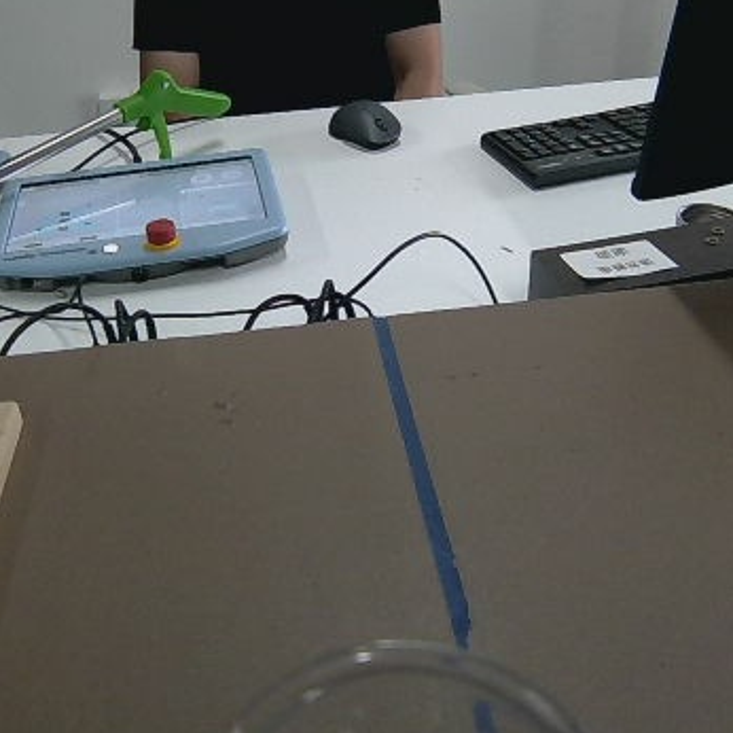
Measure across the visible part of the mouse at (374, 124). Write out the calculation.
True size ≈ 8.9 cm
Endpoints: (329, 124), (399, 124)
Size in pixels = 399 − 329 = 70 px
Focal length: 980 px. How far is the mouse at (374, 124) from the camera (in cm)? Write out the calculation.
Depth = focal length × true size ÷ size in pixels = 980 × 8.9 ÷ 70 = 124.6 cm
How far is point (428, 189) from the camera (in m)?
1.085
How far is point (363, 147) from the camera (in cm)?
120.3
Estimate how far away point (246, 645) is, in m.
0.448
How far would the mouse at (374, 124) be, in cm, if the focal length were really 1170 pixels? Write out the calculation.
Depth = focal length × true size ÷ size in pixels = 1170 × 8.9 ÷ 70 = 148.8 cm
